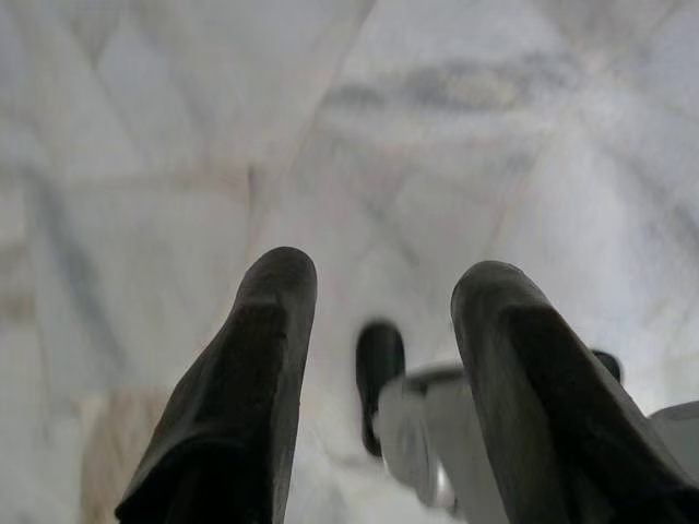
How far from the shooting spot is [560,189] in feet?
2.159

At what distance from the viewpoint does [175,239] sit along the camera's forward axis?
2.193 feet

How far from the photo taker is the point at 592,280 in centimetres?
65.8

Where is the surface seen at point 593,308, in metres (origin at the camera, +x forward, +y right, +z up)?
(0.658, 0.363, -0.067)

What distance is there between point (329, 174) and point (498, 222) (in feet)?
0.854

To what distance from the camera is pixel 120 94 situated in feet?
2.206

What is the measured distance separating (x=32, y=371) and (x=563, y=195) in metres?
0.835

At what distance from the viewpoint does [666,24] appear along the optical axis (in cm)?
66.0

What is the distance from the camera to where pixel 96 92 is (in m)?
0.675

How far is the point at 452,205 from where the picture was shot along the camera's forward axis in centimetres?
65.9

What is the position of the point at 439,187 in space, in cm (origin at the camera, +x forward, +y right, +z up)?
(66.0, 13.4, 11.2)

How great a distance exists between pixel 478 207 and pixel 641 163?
0.833ft

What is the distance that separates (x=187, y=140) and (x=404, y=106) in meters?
0.328

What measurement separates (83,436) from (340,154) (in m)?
0.571

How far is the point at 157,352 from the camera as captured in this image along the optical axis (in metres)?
0.671

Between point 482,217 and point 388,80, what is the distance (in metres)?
0.247

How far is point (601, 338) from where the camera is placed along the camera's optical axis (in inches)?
25.95

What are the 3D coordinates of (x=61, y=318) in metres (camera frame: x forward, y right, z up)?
(0.670, -0.431, -0.082)
